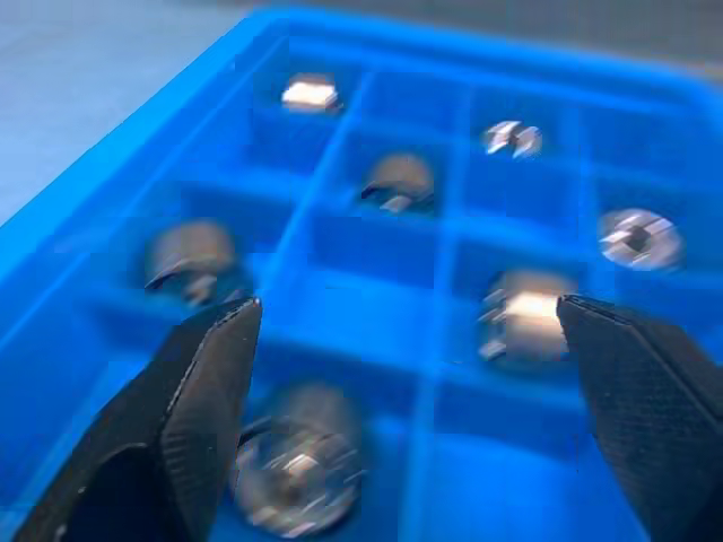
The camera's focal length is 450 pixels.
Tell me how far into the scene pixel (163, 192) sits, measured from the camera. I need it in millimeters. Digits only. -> 149
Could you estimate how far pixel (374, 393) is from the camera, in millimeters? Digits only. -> 122
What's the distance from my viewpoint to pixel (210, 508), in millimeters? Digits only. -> 72
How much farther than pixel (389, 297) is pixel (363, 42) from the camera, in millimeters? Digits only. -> 47
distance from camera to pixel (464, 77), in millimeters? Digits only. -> 208
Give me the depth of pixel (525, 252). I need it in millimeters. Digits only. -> 144
